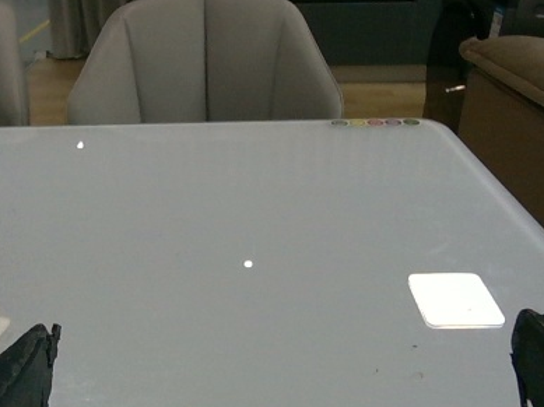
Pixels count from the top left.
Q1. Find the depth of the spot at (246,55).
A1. 1.009 meters

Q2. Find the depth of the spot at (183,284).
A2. 0.531 meters

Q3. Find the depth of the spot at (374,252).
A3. 0.590 meters

